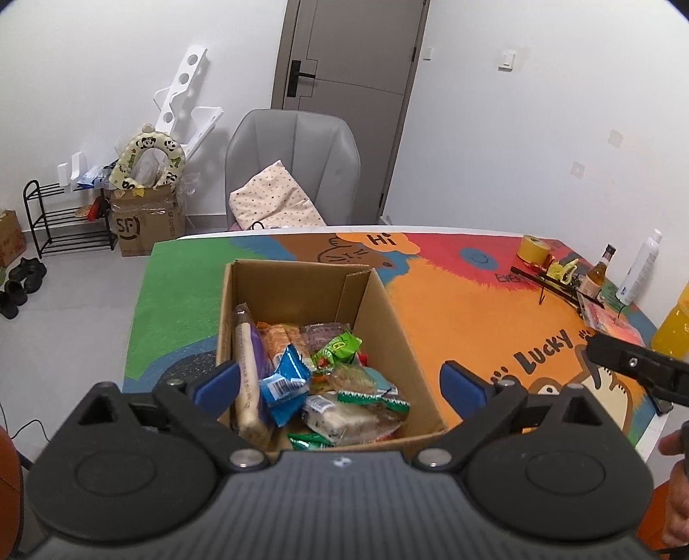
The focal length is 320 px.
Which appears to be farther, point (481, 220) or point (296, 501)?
point (481, 220)

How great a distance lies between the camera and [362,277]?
1.164ft

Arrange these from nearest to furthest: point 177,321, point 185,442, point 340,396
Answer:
point 185,442 < point 340,396 < point 177,321

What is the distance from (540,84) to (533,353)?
1.16 meters

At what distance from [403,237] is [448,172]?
44.56 inches

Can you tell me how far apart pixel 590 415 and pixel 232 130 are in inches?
79.05

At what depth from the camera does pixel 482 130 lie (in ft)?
4.25

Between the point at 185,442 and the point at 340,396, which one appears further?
the point at 340,396

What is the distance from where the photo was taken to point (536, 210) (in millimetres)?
1073

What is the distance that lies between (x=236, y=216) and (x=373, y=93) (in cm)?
139.7

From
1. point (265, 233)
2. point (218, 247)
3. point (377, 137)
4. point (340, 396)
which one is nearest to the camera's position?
point (340, 396)

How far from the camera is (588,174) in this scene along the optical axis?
2.688ft

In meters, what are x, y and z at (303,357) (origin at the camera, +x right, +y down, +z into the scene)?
(-0.037, 0.067, 0.309)

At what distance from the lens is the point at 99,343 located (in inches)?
44.47

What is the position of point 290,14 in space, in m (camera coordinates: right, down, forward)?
(-0.289, -1.565, 1.320)

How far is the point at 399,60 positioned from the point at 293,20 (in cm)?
72.7

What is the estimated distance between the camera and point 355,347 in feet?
1.02

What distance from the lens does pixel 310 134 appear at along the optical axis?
3.481 ft

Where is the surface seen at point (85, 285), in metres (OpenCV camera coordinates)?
(-1.424, -0.020, 1.378)

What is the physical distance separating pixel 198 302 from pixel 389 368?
27.0cm

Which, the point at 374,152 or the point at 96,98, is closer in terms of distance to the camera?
the point at 96,98

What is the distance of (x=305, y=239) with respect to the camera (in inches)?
23.33

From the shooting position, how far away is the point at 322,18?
4.528ft
